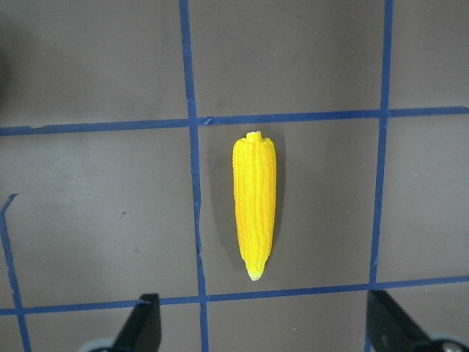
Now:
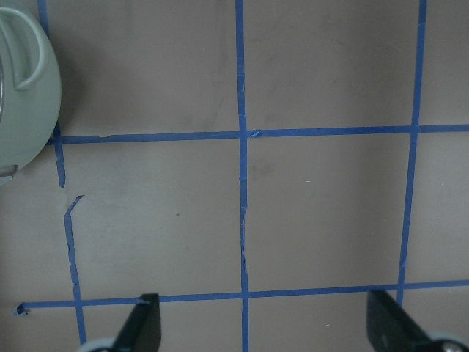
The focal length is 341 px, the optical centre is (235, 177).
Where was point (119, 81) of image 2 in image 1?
[49, 64]
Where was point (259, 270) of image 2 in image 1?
[218, 272]
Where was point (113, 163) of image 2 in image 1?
[48, 156]
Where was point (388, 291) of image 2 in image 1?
[360, 291]
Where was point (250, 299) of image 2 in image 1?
[208, 303]
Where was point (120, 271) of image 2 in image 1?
[64, 276]
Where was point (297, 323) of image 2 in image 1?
[262, 328]
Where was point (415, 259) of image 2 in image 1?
[388, 256]
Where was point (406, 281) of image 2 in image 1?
[378, 281]
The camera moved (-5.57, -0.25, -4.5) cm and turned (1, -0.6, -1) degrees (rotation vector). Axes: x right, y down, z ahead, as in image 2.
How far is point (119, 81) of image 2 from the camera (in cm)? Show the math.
Match in image 1: (49, 64)
Lens distortion: small
With the camera's turn undone = (49, 64) rotated by (-1, 0.6, 1) degrees = (57, 68)
Parallax in x = 57 − 119 = -62 px
Pixels from centre = 57 − 235 = -178 px
Depth = (focal length × move right − pixels from centre × move ahead) / parallax = (341 × (-5.57) − (-178) × (-4.5)) / (-62) = (-1899.37 − 801) / (-62) = -2700.37 / (-62) = 43.6 cm
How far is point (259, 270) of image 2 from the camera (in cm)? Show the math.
Match in image 1: (218, 272)
Lens distortion: small
With the camera's turn undone = (218, 272) rotated by (-1, 0.6, 1) degrees = (220, 278)
Parallax in x = 220 − 259 = -39 px
Pixels from centre = 220 − 235 = -15 px
Depth = (focal length × move right − pixels from centre × move ahead) / parallax = (341 × (-5.57) − (-15) × (-4.5)) / (-39) = (-1899.37 − 67.5) / (-39) = -1966.87 / (-39) = 50.4 cm
